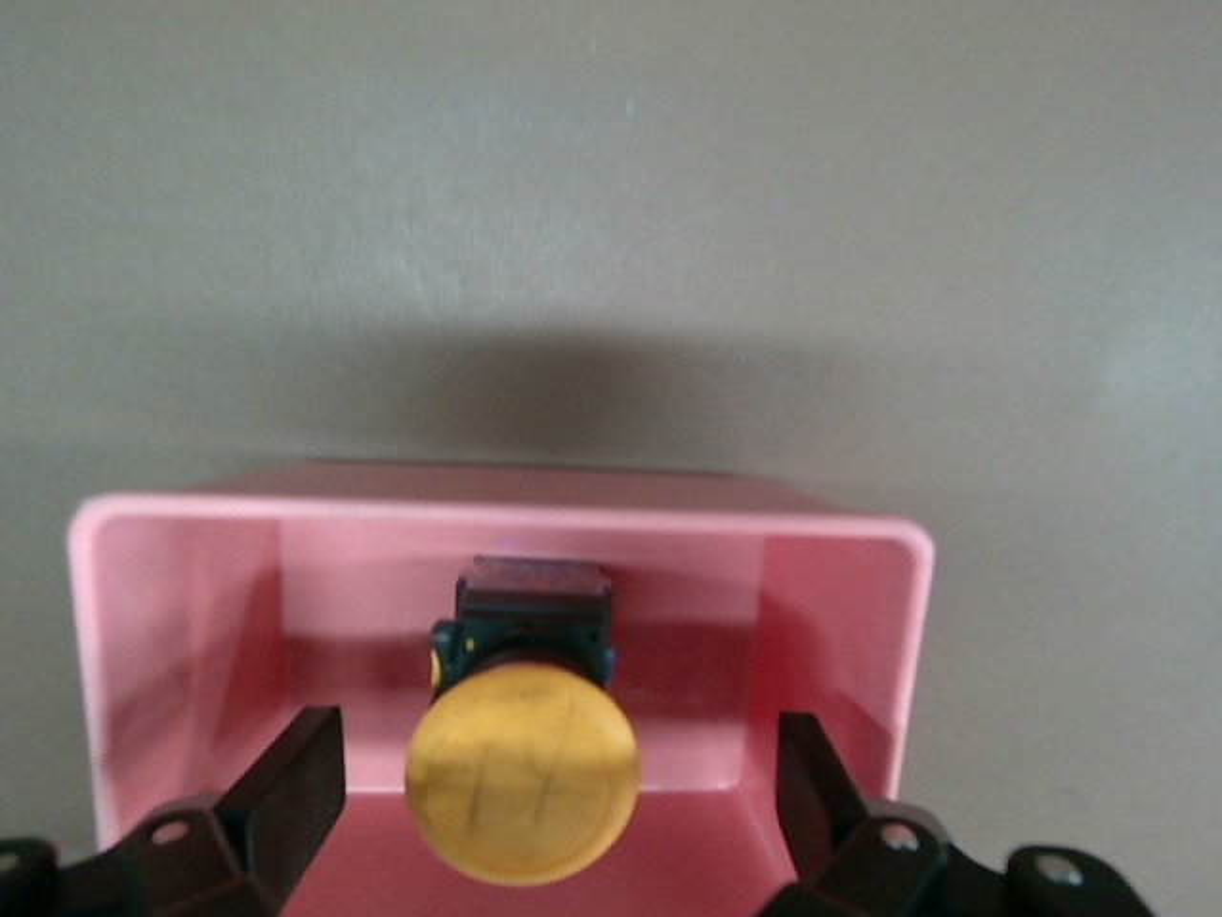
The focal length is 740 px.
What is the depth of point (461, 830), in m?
0.117
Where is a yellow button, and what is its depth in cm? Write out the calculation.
Location: (524, 763)
Opposite edges: (405, 774), (638, 774)
Size in the image = 638 − 405 = 233 px
Physical size ≈ 3.7 cm
Distance from the camera = focal length × physical size / size in the image = 740 × 3.7 / 233 = 11.8 cm
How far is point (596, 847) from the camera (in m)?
0.120
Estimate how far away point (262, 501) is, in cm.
12.2
